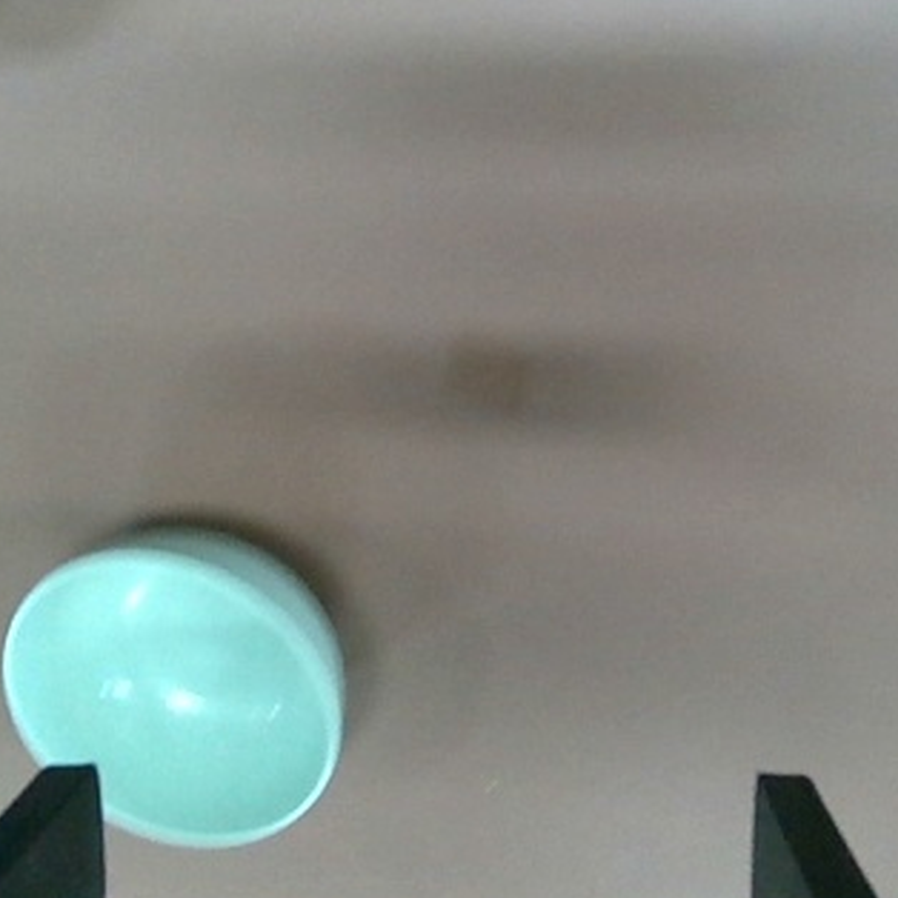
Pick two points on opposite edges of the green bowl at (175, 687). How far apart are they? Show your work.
Physical span ~ 13.3 cm
Edges: (50, 572), (318, 795)
Apparent span = sqrt((318 - 50)**2 + (795 - 572)**2) = 349 px
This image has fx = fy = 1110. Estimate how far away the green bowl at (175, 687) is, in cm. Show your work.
Depth = focal length * physical span / apparent span = 1110 * 13.3 / 349 = 42.3 cm
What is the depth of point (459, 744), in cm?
47.2
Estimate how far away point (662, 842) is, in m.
0.48
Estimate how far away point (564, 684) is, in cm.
45.3
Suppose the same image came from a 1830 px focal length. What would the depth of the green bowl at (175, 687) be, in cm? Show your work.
Depth = focal length * physical span / apparent span = 1830 * 13.3 / 349 = 69.7 cm
